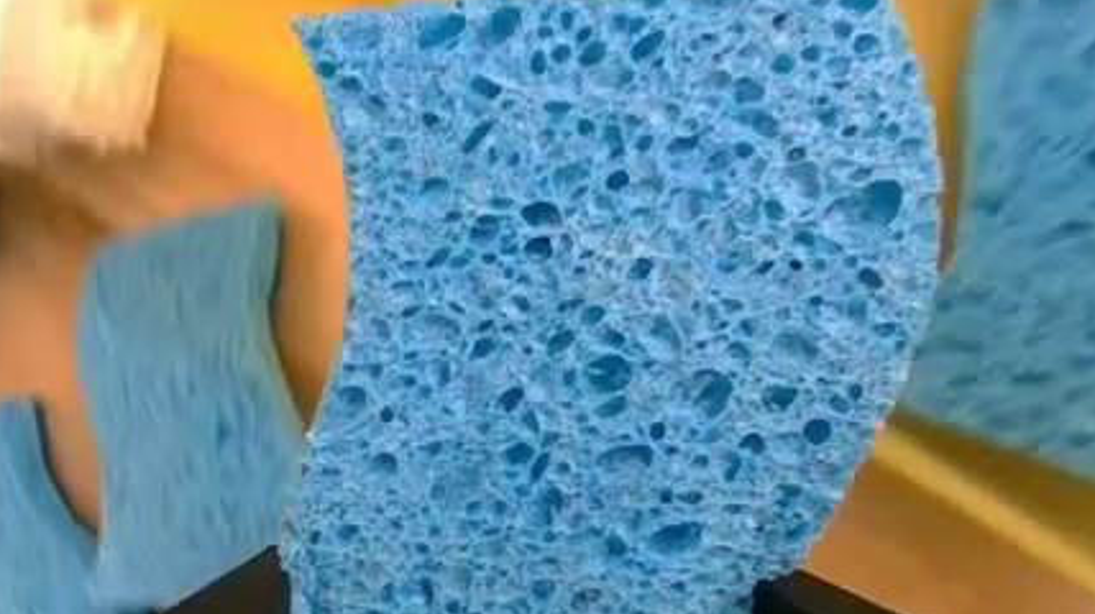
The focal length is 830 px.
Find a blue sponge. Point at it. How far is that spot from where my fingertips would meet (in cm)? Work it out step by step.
Where the fingertips would meet: at (514, 575), depth: about 10.9 cm
Blue sponge: at (643, 180), depth: about 8.6 cm
Ahead = object depth - fingertip depth = 8.6 - 10.9 = -2.3 cm
Right of the fingertips: about 1.1 cm
Down from the fingertips: about -4.5 cm
Distance = sqrt(ahead^2 + right^2 + down^2) = sqrt((-2.3)^2 + 1.1^2 + (-4.5)^2) = 5.2 cm
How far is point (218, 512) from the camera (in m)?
0.21
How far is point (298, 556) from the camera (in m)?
0.09
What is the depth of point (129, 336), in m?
0.23
